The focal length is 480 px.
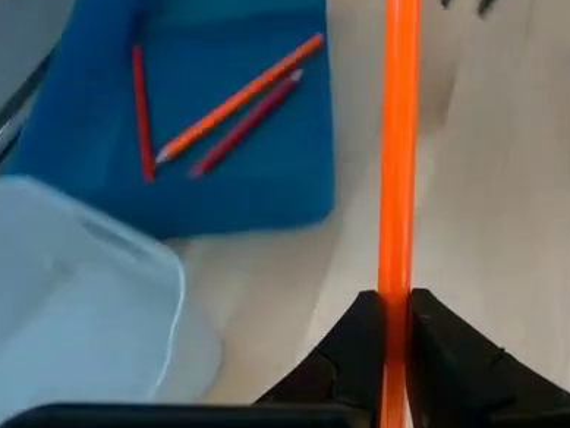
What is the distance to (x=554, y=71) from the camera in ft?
1.113

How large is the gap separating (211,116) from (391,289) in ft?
0.966

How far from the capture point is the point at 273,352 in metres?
0.266

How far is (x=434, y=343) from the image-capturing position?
7.4 cm

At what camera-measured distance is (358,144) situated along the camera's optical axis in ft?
1.104

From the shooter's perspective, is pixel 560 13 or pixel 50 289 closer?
pixel 50 289

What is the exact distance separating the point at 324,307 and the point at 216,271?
0.073 metres

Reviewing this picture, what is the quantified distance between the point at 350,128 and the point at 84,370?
0.757 ft

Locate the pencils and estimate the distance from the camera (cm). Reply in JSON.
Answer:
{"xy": [226, 110], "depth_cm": 36.8}

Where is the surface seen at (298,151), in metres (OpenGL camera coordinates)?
(0.011, 0.044, -0.342)

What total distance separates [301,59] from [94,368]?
0.264 metres

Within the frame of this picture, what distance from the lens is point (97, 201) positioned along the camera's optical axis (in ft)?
0.931

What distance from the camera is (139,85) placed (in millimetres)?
409

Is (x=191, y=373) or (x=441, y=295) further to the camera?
(x=441, y=295)

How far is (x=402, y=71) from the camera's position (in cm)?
9.2

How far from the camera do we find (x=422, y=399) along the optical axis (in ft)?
0.251

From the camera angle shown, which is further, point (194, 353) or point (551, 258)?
point (551, 258)

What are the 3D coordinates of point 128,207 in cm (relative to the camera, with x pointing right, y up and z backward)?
(-8.9, 0.3, -28.7)
